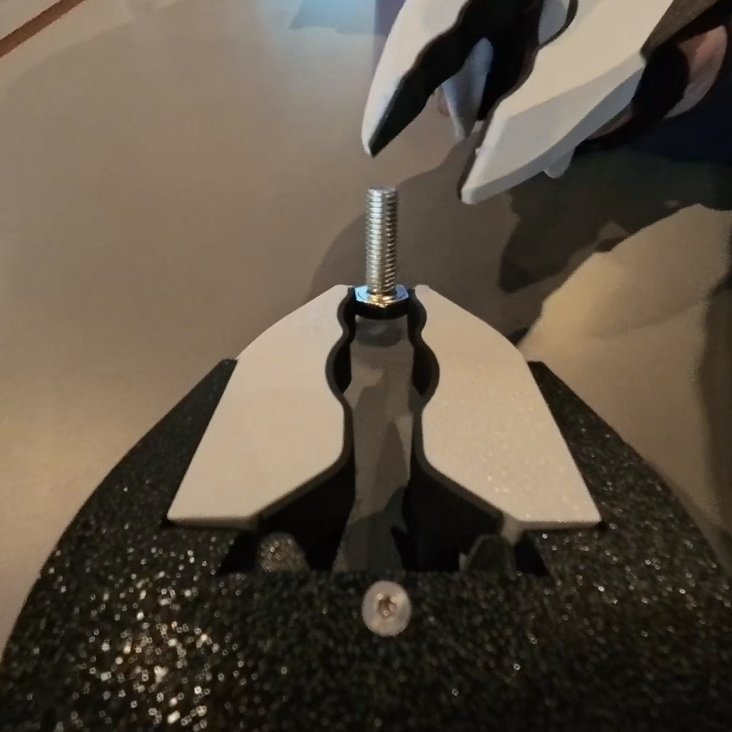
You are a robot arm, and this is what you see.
Question: The table at pixel 102,200 — depth? [inches] Round it.
Answer: It's 9 in away.

Question: What's nearer the camera in this picture, point 279,505 or point 182,311?
Answer: Point 279,505 is nearer the lens.

Question: What's the camera's distance to point 686,310? [inches] Round it.
Answer: 7 in, roughly.

